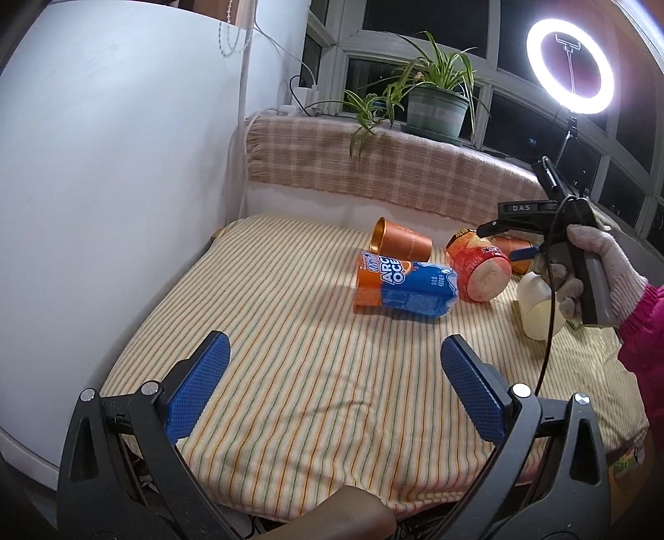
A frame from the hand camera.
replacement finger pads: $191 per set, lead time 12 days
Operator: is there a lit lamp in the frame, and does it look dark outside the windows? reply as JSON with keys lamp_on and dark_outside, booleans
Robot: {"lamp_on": true, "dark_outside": true}
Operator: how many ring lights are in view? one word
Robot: One
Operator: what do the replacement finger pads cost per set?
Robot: $191 per set
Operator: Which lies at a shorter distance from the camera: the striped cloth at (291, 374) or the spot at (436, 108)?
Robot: the striped cloth
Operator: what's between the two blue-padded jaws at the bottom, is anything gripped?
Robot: nothing, jaws are open and empty
